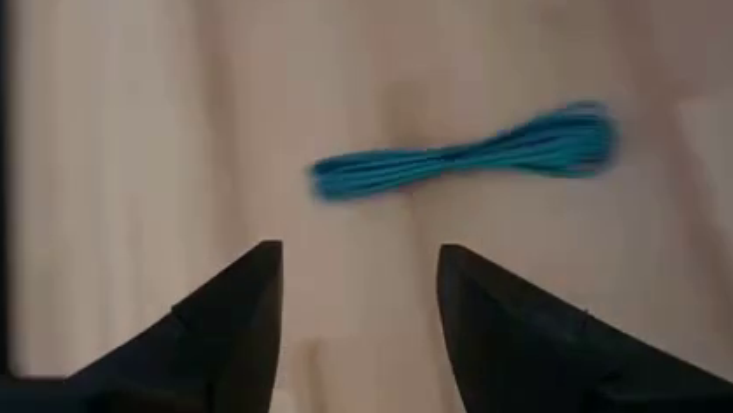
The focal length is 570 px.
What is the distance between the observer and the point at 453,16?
1.063 ft

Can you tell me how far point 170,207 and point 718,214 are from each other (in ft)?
1.08

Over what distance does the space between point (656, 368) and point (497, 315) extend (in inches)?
0.84

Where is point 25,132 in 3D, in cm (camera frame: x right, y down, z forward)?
(-32.3, -7.0, 50.5)

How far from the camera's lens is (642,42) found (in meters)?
0.28

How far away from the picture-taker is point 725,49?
0.27 meters

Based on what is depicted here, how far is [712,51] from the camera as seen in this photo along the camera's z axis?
0.876 ft

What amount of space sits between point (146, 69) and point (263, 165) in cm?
15.4

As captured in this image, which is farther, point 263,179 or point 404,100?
point 263,179

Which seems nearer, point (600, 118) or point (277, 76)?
point (600, 118)

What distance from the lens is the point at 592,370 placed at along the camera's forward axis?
65 mm

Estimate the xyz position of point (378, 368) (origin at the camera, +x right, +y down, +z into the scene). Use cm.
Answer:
(0.6, 8.9, 32.1)

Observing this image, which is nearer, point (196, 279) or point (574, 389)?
point (574, 389)

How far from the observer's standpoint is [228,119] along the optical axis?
39.2 centimetres

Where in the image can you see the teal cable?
(471,154)

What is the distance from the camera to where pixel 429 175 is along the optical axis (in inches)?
12.30

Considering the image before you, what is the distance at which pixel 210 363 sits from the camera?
0.06 m

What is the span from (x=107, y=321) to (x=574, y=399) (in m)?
0.42
